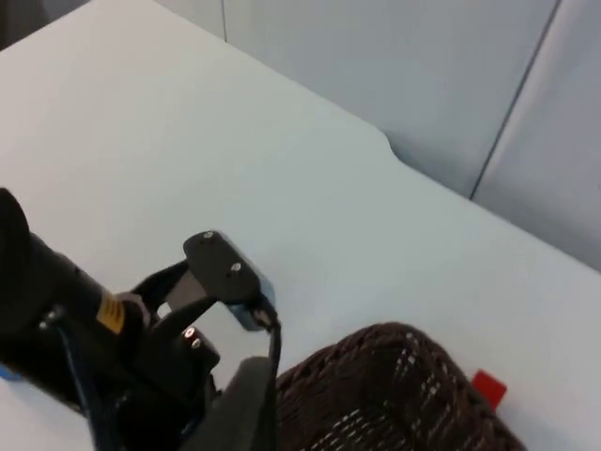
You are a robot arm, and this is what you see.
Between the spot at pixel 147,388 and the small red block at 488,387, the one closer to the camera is the spot at pixel 147,388.
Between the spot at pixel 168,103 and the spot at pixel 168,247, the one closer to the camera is the spot at pixel 168,247.
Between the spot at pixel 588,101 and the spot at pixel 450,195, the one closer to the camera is the spot at pixel 588,101.
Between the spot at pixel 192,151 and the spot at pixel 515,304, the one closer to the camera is the spot at pixel 515,304.
